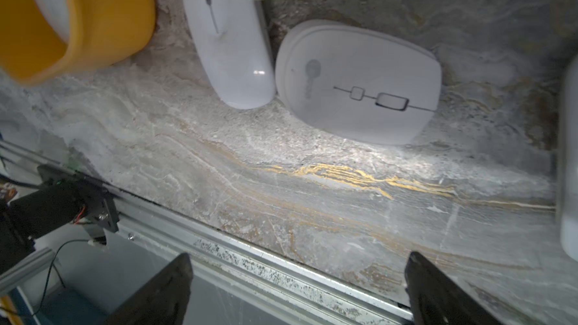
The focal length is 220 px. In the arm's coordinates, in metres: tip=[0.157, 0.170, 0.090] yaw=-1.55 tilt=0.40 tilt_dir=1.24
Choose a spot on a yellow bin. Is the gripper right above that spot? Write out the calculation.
Yellow bin: at (111, 6)
Going straight down, the gripper lands at: (343, 176)
Error right in the picture ≈ -0.175 m
Error up in the picture ≈ 0.115 m
Picture right, in the arm's axes = (cos(yaw), sin(yaw)) = (cos(-1.55), sin(-1.55)) = (0.021, -1.000)
Picture up, in the arm's axes = (-sin(yaw), cos(yaw)) = (1.000, 0.021)
Move = error right * picture right + error up * picture up = -0.175 * (0.021, -1.000) + 0.115 * (1.000, 0.021) = (0.111, 0.177) m
Goal = tip + move = (0.157, 0.170) + (0.111, 0.177) = (0.268, 0.347) m
Distance to move = sqrt(0.111^2 + 0.177^2) = 0.209 m
Lined up (within 0.02 m)? 0.209 >= 0.02, so no
